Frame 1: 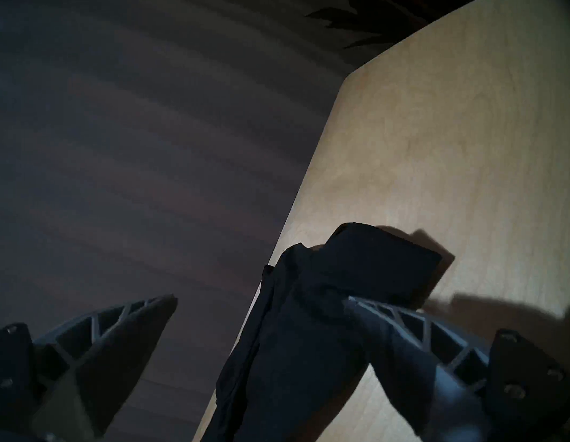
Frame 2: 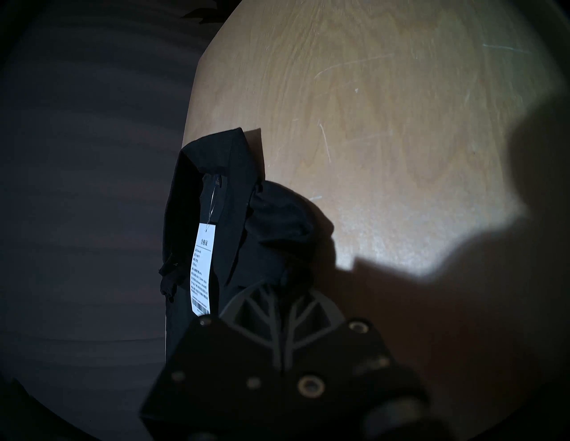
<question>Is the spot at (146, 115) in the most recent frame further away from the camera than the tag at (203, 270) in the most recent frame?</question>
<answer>Yes</answer>
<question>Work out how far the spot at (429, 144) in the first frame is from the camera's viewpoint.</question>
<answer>21.6 centimeters</answer>
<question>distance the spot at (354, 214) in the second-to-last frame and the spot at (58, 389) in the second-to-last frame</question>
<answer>27.0 centimeters</answer>
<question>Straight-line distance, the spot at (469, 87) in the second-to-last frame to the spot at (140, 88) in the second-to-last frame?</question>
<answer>91.9 centimeters</answer>
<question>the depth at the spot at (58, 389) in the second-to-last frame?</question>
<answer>4.4 centimeters</answer>
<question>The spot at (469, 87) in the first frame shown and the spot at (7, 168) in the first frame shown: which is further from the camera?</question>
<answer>The spot at (7, 168) in the first frame shown</answer>
